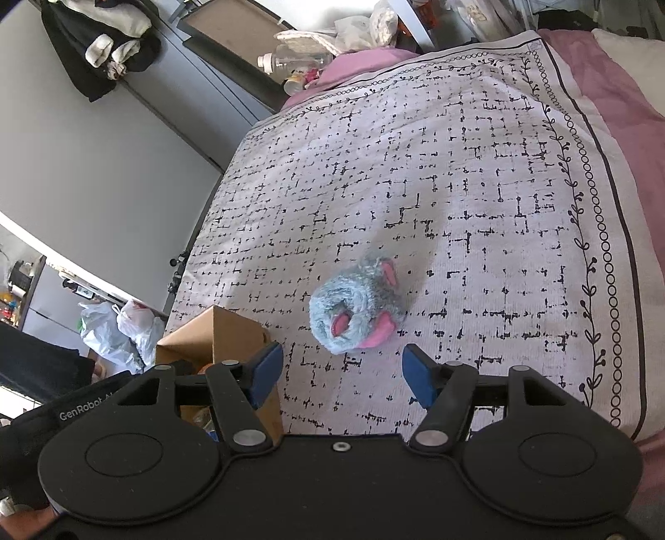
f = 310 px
Question: hey, in this photo is the plush toy on the left or right side of the box seen at (216, 337)?
Answer: Right.

Question: Does the plush toy measure less than 0.19m in width? Reply YES or NO.
Answer: YES.

